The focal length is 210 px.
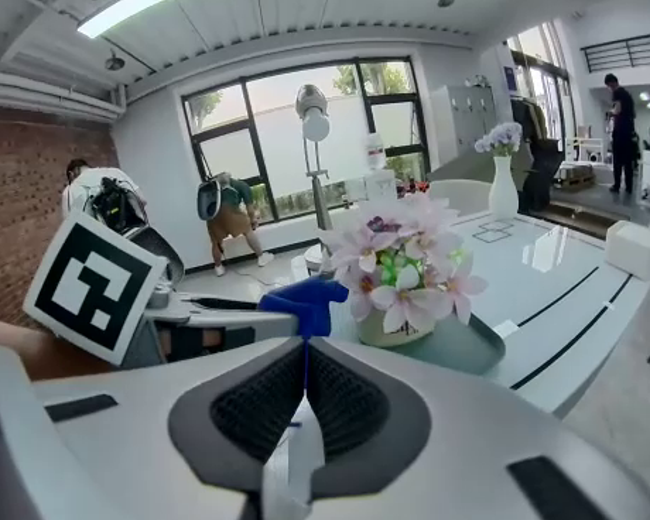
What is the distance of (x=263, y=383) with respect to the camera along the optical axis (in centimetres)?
7.7

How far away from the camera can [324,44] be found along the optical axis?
1940mm

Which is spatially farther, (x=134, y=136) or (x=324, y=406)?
(x=134, y=136)

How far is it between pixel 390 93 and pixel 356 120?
2.292 ft

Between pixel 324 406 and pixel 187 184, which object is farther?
pixel 187 184

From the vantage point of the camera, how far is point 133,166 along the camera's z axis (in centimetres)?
218.4

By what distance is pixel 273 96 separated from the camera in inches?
93.48

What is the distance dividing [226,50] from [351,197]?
8.582ft

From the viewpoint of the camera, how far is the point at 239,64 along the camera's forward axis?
1.919 metres

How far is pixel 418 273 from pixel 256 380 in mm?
177

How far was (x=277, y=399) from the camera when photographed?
87 mm

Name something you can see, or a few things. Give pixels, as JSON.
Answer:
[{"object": "pot", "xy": [394, 331]}]

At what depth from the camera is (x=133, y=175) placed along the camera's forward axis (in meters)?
2.233

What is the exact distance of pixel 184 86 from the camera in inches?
75.52

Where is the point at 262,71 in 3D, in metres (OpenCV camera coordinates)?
(-0.823, -2.506, 2.147)

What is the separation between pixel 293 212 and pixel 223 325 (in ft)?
10.002

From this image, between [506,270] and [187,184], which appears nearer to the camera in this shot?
[506,270]

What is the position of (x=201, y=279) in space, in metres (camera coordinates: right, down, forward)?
(-1.773, 0.303, 2.811)
